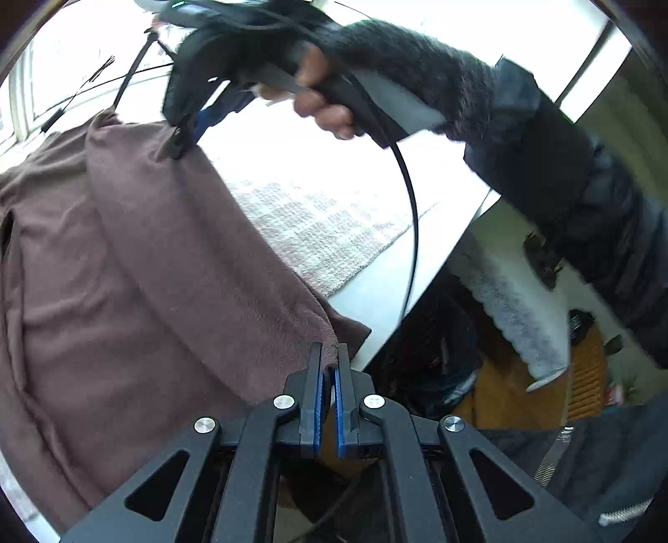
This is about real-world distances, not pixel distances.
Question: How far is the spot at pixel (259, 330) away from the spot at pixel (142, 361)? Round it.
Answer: It's about 9 centimetres.

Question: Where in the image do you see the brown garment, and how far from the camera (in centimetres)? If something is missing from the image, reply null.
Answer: (138, 259), 17 centimetres

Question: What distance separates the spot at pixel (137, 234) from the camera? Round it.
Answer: The spot at pixel (137, 234) sits about 17 centimetres away.

